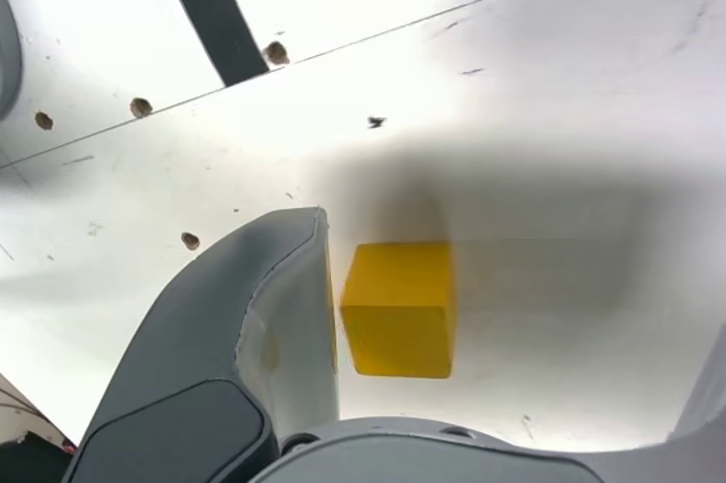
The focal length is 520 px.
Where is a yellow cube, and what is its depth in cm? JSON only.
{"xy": [399, 307], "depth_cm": 19.3}
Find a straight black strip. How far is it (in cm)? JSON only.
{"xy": [207, 7], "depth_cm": 18.0}
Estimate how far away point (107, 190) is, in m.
0.244
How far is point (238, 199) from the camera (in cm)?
22.9
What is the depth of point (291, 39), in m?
0.180
